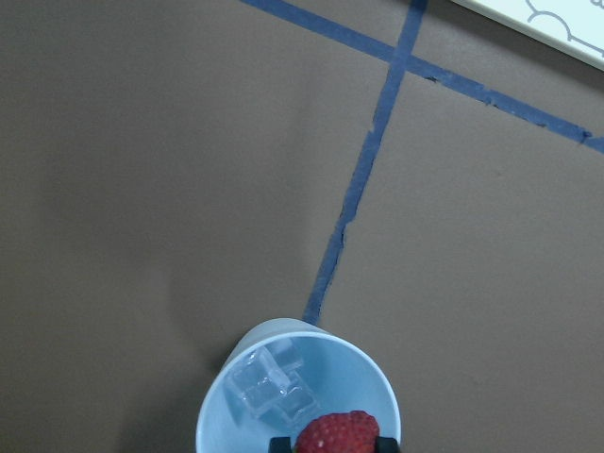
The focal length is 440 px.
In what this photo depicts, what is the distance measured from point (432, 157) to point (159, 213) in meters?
0.16

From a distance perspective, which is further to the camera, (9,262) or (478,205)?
(478,205)

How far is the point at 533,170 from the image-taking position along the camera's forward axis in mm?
269

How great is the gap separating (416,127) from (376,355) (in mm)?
135

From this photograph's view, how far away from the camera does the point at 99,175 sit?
23.4 cm

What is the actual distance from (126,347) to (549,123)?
0.921 feet

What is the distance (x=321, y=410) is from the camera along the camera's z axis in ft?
0.77

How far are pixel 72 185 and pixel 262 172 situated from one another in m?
0.10

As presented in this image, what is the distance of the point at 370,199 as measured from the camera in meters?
0.26

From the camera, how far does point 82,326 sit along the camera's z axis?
23.3 centimetres

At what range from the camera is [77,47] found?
0.23 meters

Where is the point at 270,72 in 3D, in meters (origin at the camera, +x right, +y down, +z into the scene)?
(-0.018, -0.088, 0.247)

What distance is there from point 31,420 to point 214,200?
0.15 m

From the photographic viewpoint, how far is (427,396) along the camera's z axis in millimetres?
259

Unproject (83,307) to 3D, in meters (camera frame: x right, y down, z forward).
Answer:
(-0.116, 0.041, 0.233)

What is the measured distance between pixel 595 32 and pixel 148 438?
0.36m

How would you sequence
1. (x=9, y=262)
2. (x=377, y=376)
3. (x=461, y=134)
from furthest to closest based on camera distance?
(x=461, y=134) > (x=9, y=262) > (x=377, y=376)

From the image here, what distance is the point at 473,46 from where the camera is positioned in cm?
26.4

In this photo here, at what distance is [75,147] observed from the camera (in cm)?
23.3

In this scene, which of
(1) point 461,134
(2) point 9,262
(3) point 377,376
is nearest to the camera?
(3) point 377,376

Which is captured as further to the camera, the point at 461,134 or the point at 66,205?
the point at 461,134

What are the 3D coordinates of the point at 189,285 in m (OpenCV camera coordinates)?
(-0.062, 0.031, 0.240)

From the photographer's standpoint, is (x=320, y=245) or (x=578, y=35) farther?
(x=578, y=35)
